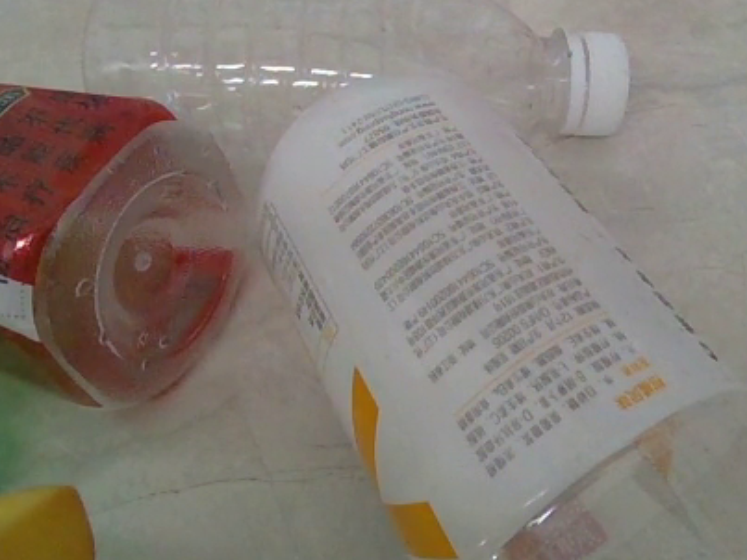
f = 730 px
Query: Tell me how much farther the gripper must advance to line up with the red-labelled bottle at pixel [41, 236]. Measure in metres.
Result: About 0.061 metres
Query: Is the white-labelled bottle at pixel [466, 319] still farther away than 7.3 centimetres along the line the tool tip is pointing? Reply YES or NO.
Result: NO
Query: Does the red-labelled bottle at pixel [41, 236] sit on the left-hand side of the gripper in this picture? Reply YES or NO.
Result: YES
